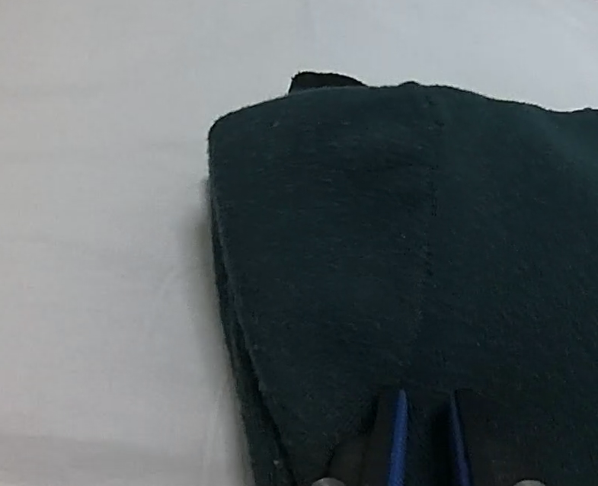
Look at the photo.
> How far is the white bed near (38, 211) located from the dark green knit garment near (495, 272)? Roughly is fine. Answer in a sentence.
The segment joining the white bed near (38, 211) and the dark green knit garment near (495, 272) has a length of 175 mm.
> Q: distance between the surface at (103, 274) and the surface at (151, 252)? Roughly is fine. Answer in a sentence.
distance from the surface at (103, 274) to the surface at (151, 252) is roughly 20 mm
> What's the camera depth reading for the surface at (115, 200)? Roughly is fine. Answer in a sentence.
The distance between the camera and the surface at (115, 200) comes out to 180 mm.
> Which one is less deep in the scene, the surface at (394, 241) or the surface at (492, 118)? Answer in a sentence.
From the camera's viewpoint, the closer of the surface at (394, 241) and the surface at (492, 118) is the surface at (394, 241).
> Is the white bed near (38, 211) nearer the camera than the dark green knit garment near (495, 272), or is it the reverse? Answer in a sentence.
Between the white bed near (38, 211) and the dark green knit garment near (495, 272), the one more in the foreground is the dark green knit garment.
